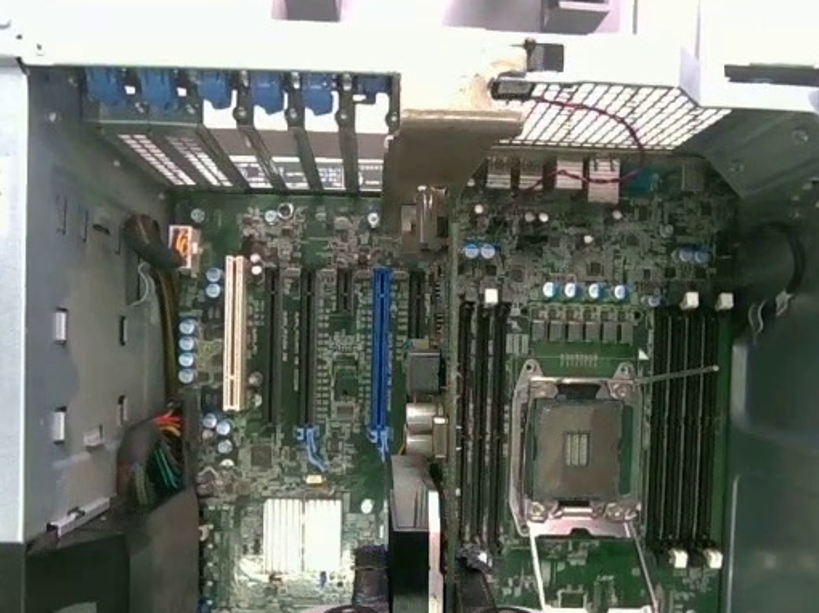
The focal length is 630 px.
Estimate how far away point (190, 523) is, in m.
0.33
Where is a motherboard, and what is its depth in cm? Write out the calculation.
Pixel: (556, 324)
Endpoints: (185, 385), (724, 403)
Size in pixels = √((724 - 185)² + (403 - 385)²) = 539 px
Physical size ≈ 31.4 cm
Depth = focal length · physical size / size in pixels = 630 · 31.4 / 539 = 36.7 cm
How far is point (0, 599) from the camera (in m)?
0.22
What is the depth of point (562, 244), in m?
0.36
